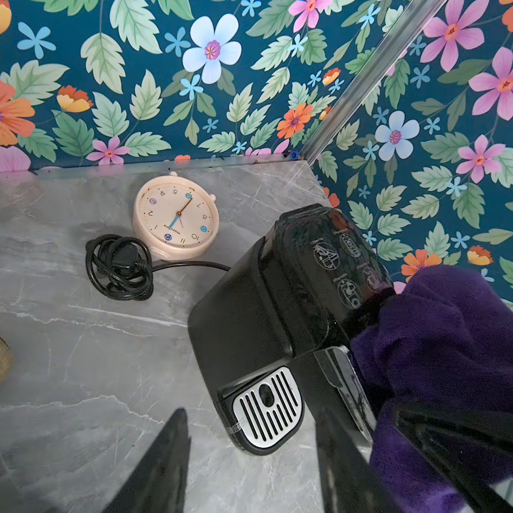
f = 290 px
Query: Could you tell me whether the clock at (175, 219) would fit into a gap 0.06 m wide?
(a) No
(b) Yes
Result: a
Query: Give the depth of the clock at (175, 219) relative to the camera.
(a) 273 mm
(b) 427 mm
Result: b
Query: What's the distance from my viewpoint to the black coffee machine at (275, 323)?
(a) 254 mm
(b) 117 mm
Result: a
